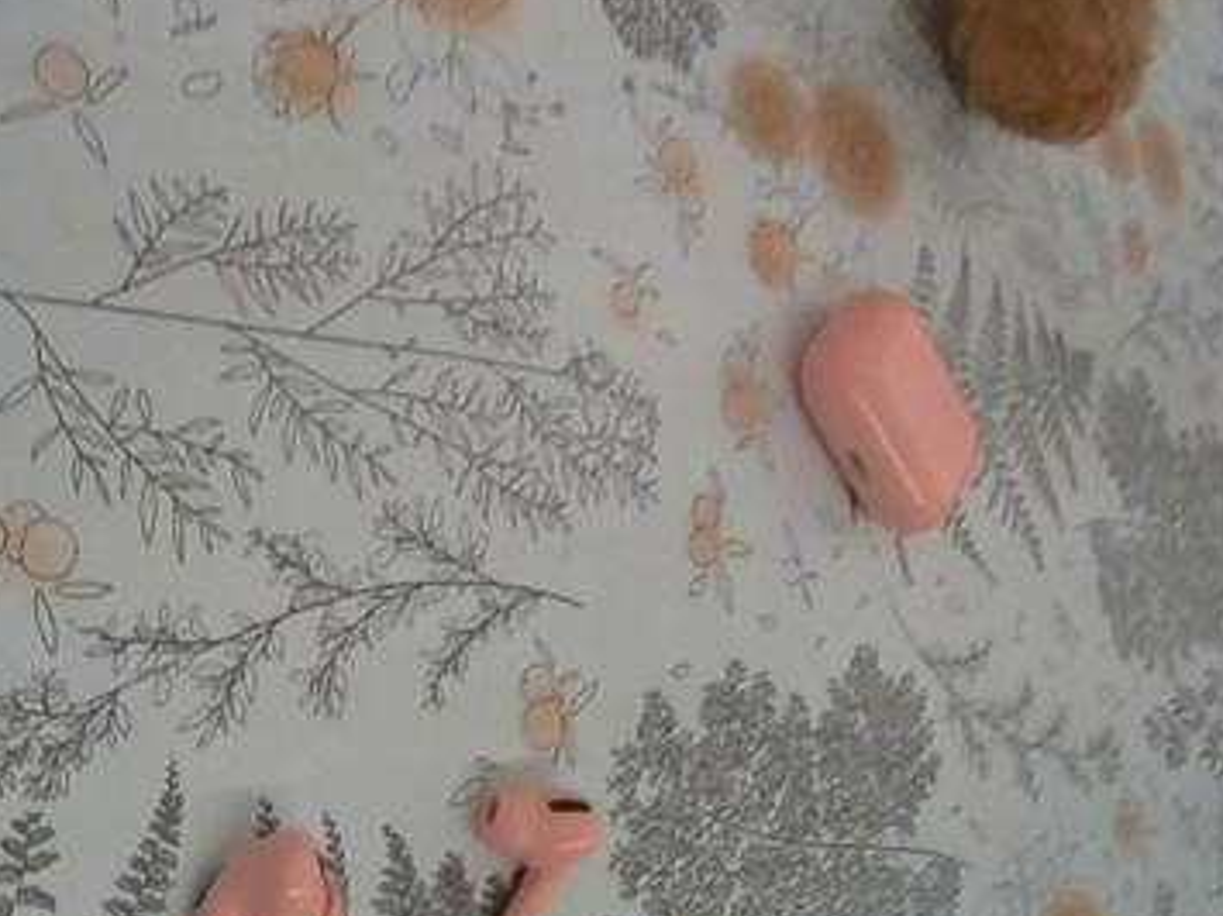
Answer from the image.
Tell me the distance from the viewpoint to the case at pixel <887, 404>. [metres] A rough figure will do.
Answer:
0.33 m
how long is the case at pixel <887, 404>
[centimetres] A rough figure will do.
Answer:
6 cm
